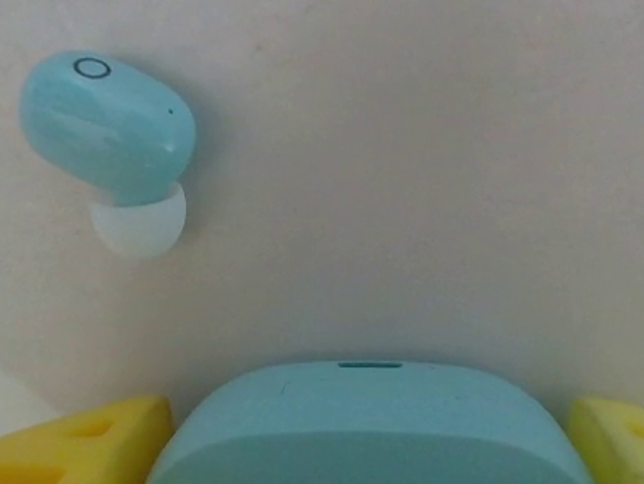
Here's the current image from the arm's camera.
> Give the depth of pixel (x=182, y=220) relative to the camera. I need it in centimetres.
I'd say 8.6 cm.
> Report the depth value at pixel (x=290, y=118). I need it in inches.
Roughly 3.4 in.
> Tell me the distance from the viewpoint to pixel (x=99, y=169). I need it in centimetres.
Pixel (x=99, y=169) sits about 7.8 cm away.
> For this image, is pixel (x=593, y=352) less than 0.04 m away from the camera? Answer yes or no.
no
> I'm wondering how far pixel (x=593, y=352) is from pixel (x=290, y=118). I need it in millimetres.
Roughly 54 mm.
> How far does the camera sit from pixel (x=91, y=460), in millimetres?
Estimated at 75 mm.
